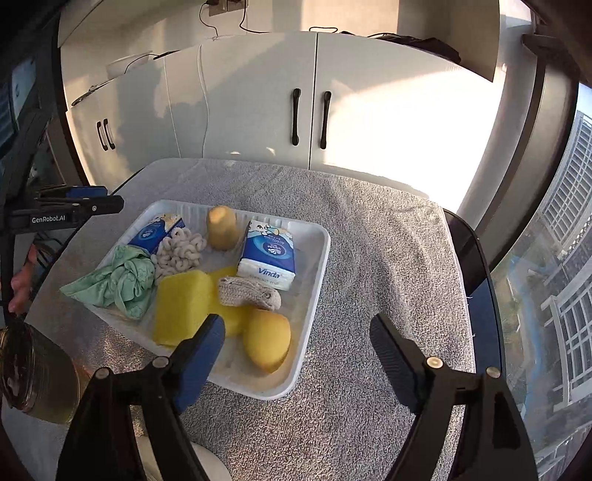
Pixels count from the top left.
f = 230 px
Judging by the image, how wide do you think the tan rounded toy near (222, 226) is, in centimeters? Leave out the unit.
3.5
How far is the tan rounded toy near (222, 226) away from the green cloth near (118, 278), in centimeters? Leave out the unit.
13.2
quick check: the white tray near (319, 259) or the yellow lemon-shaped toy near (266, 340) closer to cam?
yellow lemon-shaped toy
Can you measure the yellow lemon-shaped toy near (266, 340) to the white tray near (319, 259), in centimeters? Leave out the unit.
10.6
